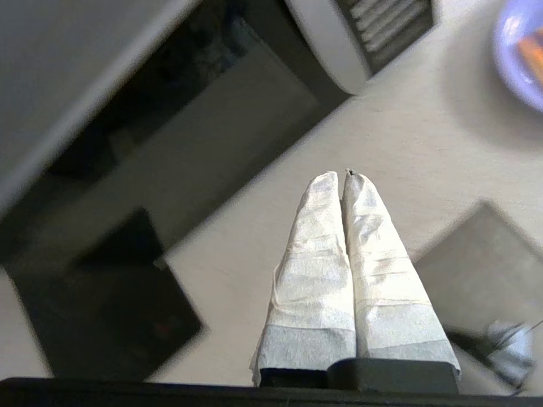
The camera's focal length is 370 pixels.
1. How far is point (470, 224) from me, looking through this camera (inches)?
15.3 inches
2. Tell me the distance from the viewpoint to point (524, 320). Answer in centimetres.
35.4 centimetres
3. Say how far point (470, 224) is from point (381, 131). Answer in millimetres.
151 millimetres
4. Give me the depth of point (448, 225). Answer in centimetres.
39.7 centimetres
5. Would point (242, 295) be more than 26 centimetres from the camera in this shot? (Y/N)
Y
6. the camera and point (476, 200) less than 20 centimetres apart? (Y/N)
N
